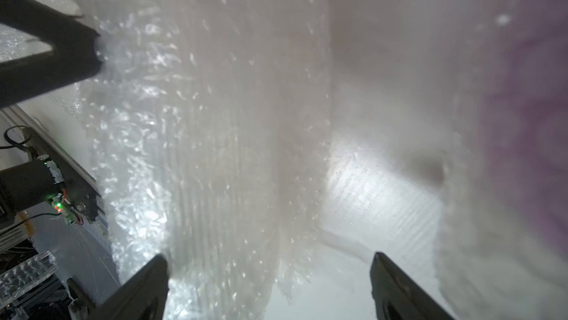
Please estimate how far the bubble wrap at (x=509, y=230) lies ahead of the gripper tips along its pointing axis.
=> about 0.6in
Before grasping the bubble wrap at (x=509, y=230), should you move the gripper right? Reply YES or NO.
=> YES
